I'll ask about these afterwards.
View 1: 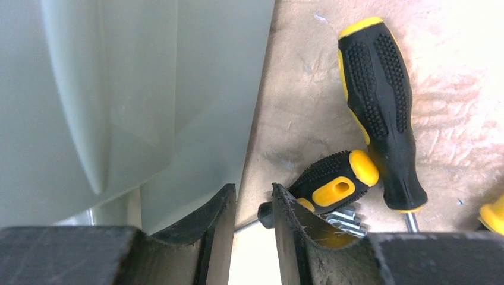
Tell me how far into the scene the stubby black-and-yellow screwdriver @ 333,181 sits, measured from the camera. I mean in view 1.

119 mm

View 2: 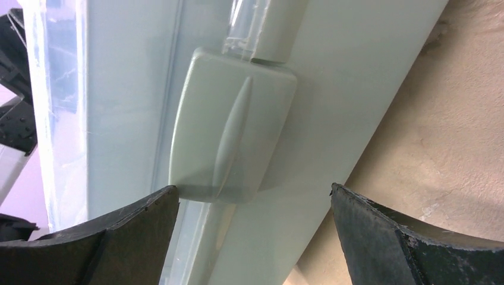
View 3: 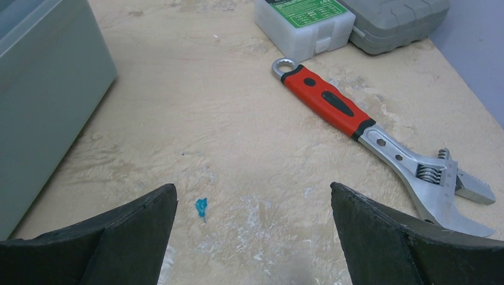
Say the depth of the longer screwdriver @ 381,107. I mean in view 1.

101 mm

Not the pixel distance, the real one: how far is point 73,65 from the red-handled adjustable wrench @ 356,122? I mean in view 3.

265 mm

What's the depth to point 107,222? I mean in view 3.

86 mm

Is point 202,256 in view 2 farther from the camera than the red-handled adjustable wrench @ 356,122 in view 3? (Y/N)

N

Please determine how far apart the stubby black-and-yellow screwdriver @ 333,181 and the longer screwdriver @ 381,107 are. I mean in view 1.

39 mm

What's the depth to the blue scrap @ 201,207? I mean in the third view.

220 mm

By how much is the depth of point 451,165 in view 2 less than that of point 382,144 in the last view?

73 mm

